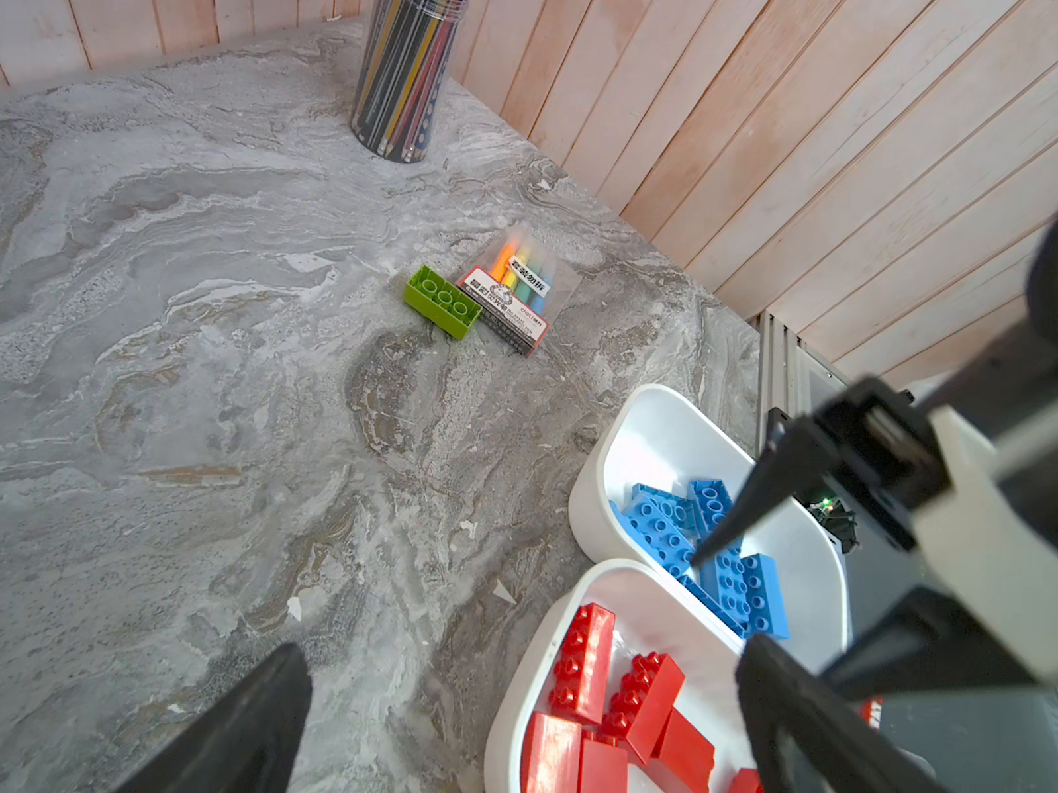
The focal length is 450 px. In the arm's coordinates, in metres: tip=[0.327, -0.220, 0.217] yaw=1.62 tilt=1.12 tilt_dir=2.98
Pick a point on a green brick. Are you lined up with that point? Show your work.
Green brick: pixel (431, 294)
Where the gripper would land if it went straight down: (369, 716)
Offset right in the picture ≈ -0.006 m, ignoring height (the point only appears right of the landing spot because of the viewpoint)
Offset up in the picture ≈ 0.289 m
Picture right, in the arm's axes = (cos(yaw), sin(yaw)) = (cos(1.62), sin(1.62)) = (-0.049, 0.999)
Picture up, in the arm's axes = (-sin(yaw), cos(yaw)) = (-0.999, -0.049)
Move = offset right · picture right + offset up · picture up = -0.006 · (-0.049, 0.999) + 0.289 · (-0.999, -0.049) = (-0.288, -0.020) m
Target = tip + move = (0.327, -0.220) + (-0.288, -0.020) = (0.039, -0.240) m
Distance to move = √((-0.288)² + (-0.020)²) = 0.289 m
Lined up (within 0.02 m)? 0.289 ≥ 0.02, so no
